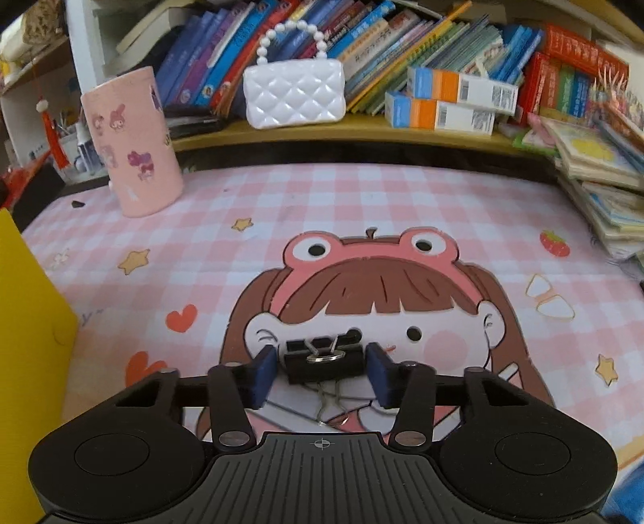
Give me the depth of point 318,357. In meters, please.
Answer: Somewhere near 0.151 metres.
Range to point 387,250 in meters?
Answer: 0.229 metres from the camera.
I'm wondering how far point 318,357 is from point 543,80. In meters, please.
Answer: 0.483 metres
For this image, determine the depth of point 573,319. In meters, please.
Answer: 0.168 metres from the camera.
For the log: distance between point 142,349 and point 580,315 in meters?
Answer: About 0.323 metres.
Give me the range from the camera to point 580,315. In meters, please.
Answer: It's about 0.170 metres away.
What's the distance from my viewpoint to point 142,349 in meters?
Answer: The camera is 0.172 metres from point 142,349.
What's the distance from my viewpoint to point 543,80 in meters?
Answer: 0.281 metres.
